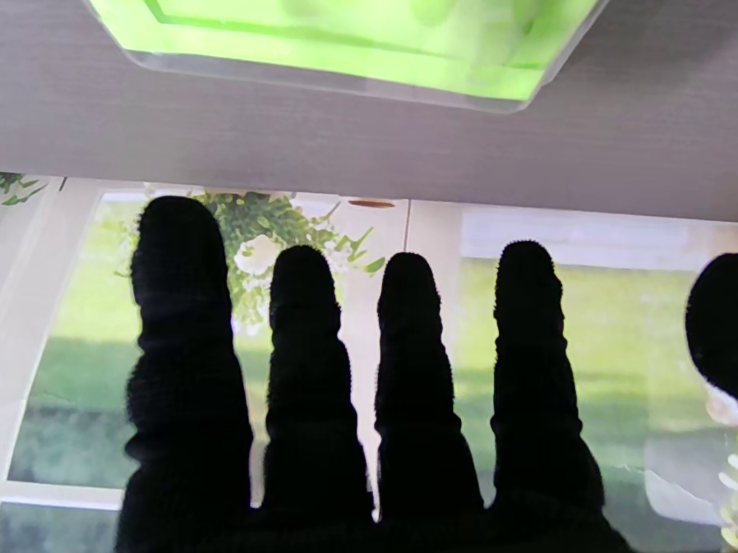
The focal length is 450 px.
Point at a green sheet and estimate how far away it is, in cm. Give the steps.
Pixel: (456, 29)
Edges: (111, 33), (575, 33)
Apparent size = 575 - 111 = 464 px
True size ≈ 12.3 cm
Depth = focal length × true size / apparent size = 450 × 12.3 / 464 = 11.9 cm
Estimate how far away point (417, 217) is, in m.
0.328
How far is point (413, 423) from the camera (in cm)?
10.1
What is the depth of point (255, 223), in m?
0.335
